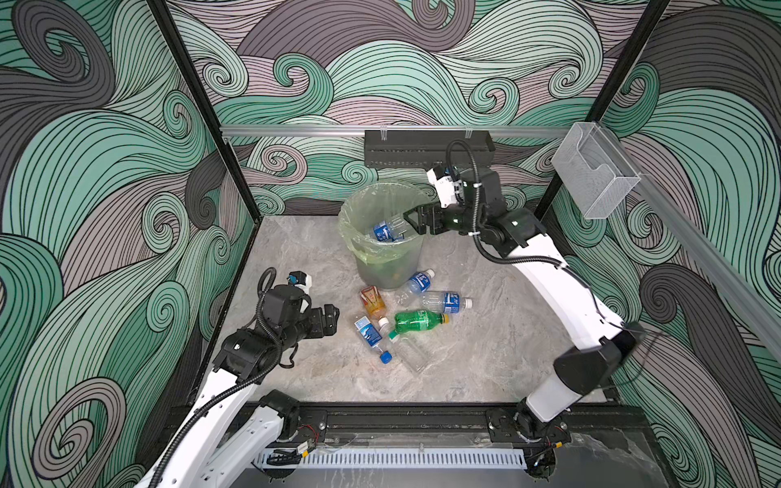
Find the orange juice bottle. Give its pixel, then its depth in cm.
(375, 305), 91.7 cm
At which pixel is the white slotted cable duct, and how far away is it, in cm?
(496, 458), 71.2 cm
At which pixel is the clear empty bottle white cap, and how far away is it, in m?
(413, 355), 0.865 m
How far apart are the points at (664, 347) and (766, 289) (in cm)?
26.2
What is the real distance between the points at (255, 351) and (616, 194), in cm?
90.2
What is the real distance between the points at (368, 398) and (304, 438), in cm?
17.9
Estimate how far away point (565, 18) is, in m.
0.744
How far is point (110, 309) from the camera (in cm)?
61.3
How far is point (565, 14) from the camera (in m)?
0.736
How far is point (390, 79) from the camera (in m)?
0.859
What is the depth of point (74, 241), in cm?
53.5
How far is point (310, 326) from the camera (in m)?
0.628
